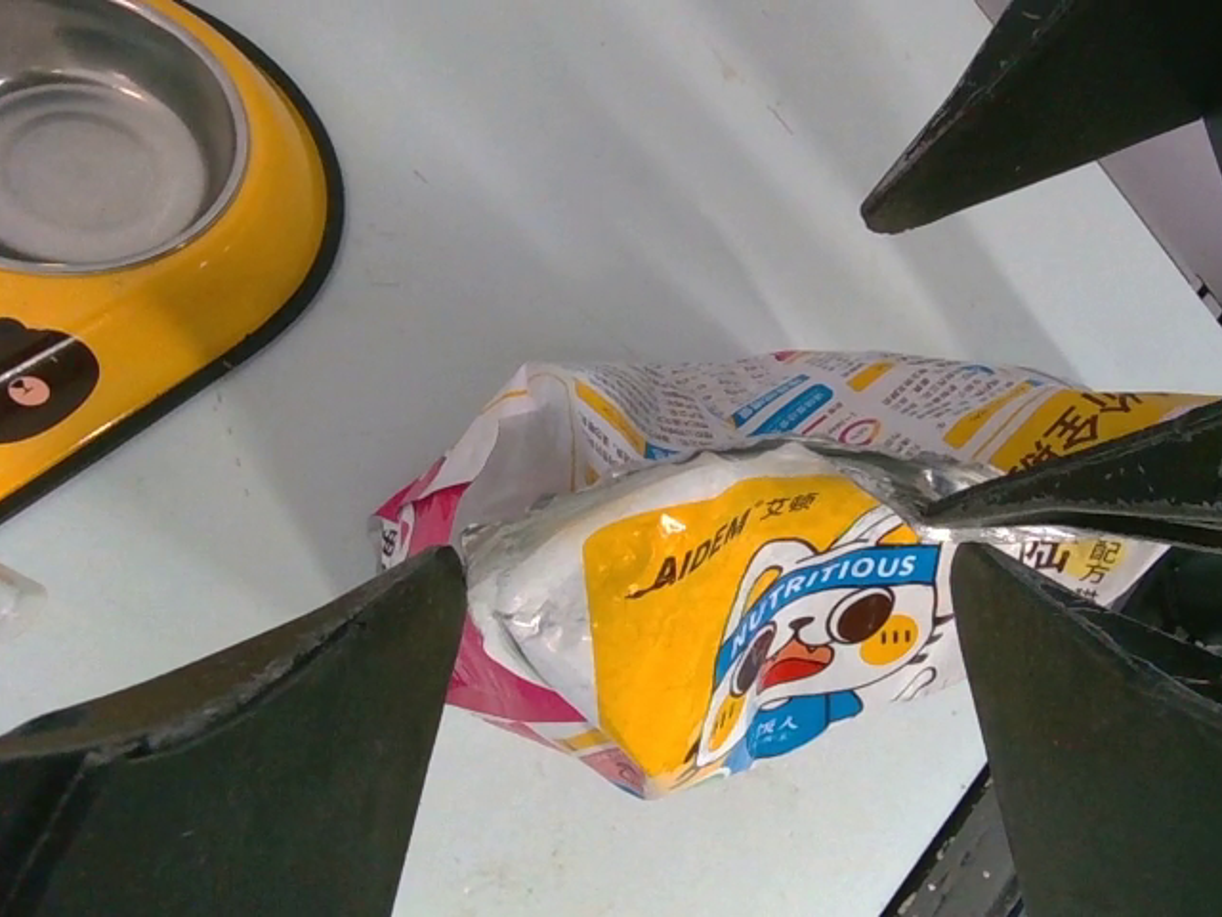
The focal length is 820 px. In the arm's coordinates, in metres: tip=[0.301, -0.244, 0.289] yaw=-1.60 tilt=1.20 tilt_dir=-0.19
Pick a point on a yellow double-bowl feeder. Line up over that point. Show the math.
Yellow double-bowl feeder: at (123, 170)
Going straight down, the gripper lands at: (638, 588)
Gap right in the picture: about -0.188 m
Gap up in the picture: about 0.215 m
Picture right, in the arm's axes = (cos(yaw), sin(yaw)) = (cos(-1.60), sin(-1.60)) = (-0.029, -1.000)
Picture up, in the arm's axes = (-sin(yaw), cos(yaw)) = (1.000, -0.029)
Move = gap right * picture right + gap up * picture up = -0.188 * (-0.029, -1.000) + 0.215 * (1.000, -0.029) = (0.220, 0.182) m
New position = tip + move = (0.301, -0.244) + (0.220, 0.182) = (0.521, -0.062) m
Distance to move = sqrt(0.220^2 + 0.182^2) = 0.286 m
Lined up to begin with (within 0.02 m)? 0.286 >= 0.02, so no
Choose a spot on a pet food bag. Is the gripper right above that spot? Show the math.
Pet food bag: at (667, 505)
Going straight down, the gripper lands at: (638, 588)
Gap right in the picture: about 0.003 m
Gap up in the picture: about 0.017 m
Picture right, in the arm's axes = (cos(yaw), sin(yaw)) = (cos(-1.60), sin(-1.60)) = (-0.029, -1.000)
Picture up, in the arm's axes = (-sin(yaw), cos(yaw)) = (1.000, -0.029)
Move = gap right * picture right + gap up * picture up = 0.003 * (-0.029, -1.000) + 0.017 * (1.000, -0.029) = (0.017, -0.003) m
New position = tip + move = (0.301, -0.244) + (0.017, -0.003) = (0.318, -0.247) m
Distance to move = sqrt(0.017^2 + (-0.003)^2) = 0.017 m
Lined up (within 0.02 m)? 0.017 < 0.02, so yes
